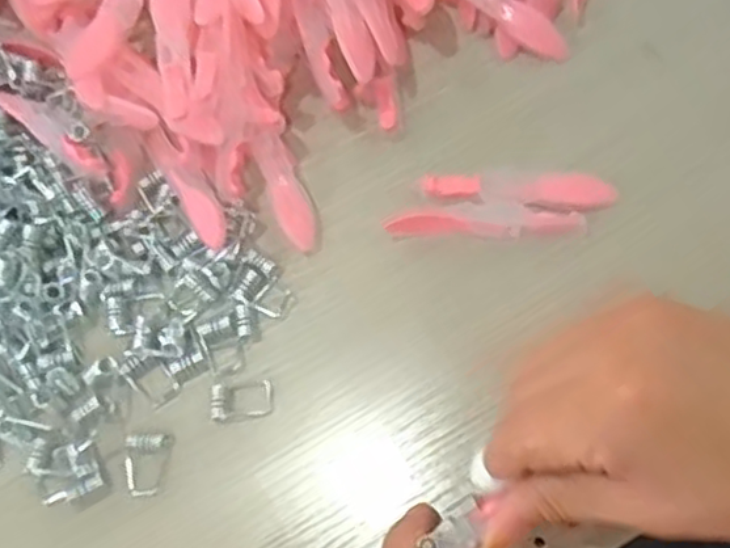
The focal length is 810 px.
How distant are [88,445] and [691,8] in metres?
0.306

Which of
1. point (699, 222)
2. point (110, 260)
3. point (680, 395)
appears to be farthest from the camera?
point (110, 260)

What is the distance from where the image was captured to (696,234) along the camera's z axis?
1.030ft

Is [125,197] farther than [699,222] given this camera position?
Yes

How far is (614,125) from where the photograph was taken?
337 millimetres

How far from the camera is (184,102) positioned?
0.332m

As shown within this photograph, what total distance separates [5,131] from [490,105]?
20.7 cm

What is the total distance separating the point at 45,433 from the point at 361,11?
0.678 feet

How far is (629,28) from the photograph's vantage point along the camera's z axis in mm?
346

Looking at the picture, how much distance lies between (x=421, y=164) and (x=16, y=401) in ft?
0.599

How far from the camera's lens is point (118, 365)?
13.04 inches

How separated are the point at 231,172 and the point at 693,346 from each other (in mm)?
202

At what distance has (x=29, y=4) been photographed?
0.396 metres

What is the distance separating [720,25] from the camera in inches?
13.29

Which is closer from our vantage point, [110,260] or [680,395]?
[680,395]

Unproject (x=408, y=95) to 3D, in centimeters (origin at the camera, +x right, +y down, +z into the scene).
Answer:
(2.0, -7.8, 36.0)

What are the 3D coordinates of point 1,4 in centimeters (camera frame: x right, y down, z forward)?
(-16.3, -12.4, 40.9)

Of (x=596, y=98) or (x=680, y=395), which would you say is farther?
(x=596, y=98)

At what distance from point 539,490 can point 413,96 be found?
0.191 meters

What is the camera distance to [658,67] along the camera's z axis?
341 millimetres

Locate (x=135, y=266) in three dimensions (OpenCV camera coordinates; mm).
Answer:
(-91, -3, 349)

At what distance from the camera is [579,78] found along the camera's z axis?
34.6cm

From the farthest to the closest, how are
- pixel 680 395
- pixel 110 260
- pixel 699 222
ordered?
pixel 110 260 → pixel 699 222 → pixel 680 395
